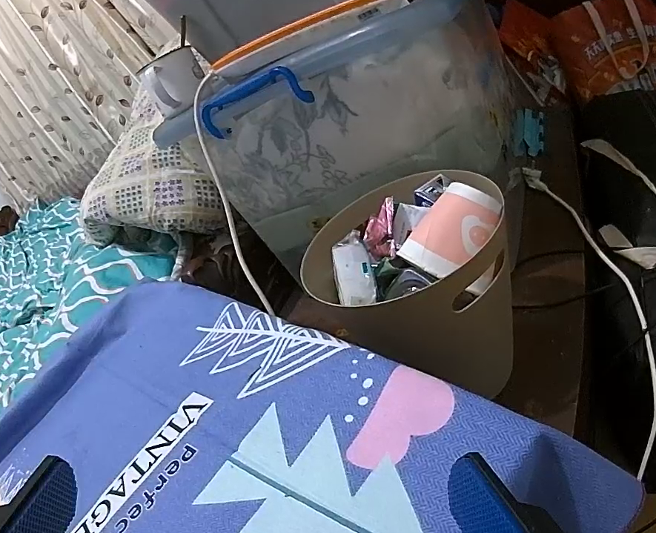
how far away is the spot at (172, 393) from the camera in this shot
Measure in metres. I'd estimate 0.390 m.
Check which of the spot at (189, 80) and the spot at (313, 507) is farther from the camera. The spot at (189, 80).
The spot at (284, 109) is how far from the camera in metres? That's 0.534 m.
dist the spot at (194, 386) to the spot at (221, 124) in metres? It's about 0.337 m.
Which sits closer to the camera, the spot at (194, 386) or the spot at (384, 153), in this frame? the spot at (194, 386)
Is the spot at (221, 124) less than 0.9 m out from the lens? yep
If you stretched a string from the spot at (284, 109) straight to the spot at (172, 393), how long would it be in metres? Around 0.353 m.
